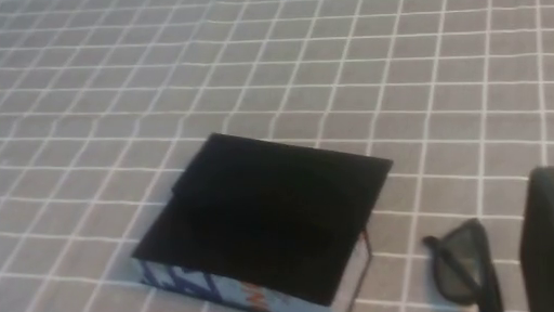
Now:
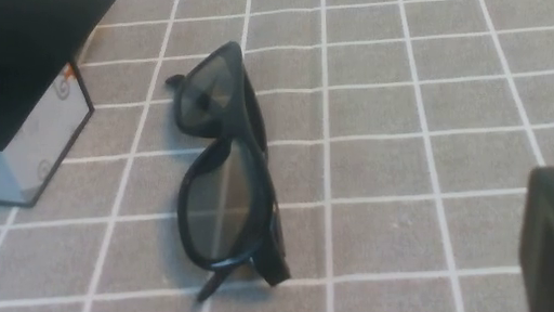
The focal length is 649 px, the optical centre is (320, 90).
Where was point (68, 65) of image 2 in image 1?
[362, 232]
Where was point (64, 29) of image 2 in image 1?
[356, 199]
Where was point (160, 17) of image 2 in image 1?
[412, 171]
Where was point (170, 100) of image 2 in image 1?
[426, 256]
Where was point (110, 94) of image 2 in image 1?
[381, 243]
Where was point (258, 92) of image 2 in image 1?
[493, 260]
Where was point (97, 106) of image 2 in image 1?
[374, 253]
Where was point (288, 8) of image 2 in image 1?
[515, 175]
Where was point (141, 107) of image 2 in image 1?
[405, 259]
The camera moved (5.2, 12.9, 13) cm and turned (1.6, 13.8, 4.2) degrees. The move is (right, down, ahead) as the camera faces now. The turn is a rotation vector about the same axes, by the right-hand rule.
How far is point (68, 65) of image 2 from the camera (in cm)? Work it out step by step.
In image 1: (362, 232)
Lens distortion: small
Without the rotation = (362, 232) rotated by (-1.6, -13.8, -4.2) degrees = (216, 255)
Parallax in y = 255 − 65 = 190 px
Pixels from centre = 255 − 90 = 165 px
Depth = (focal length × move down − pixels from centre × move ahead) ÷ parallax = (649 × 12.9 − 165 × 13) ÷ 190 = (8372.1 − 2145) ÷ 190 = 6227.1 ÷ 190 = 32.8 cm
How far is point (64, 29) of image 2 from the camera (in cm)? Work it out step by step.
In image 1: (356, 199)
Lens distortion: small
Without the rotation = (356, 199) rotated by (-1.6, -13.8, -4.2) degrees = (207, 222)
Parallax in y = 222 − 29 = 193 px
Pixels from centre = 222 − 90 = 132 px
Depth = (focal length × move down − pixels from centre × move ahead) ÷ parallax = (649 × 12.9 − 132 × 13) ÷ 193 = (8372.1 − 1716) ÷ 193 = 6656.1 ÷ 193 = 34.5 cm
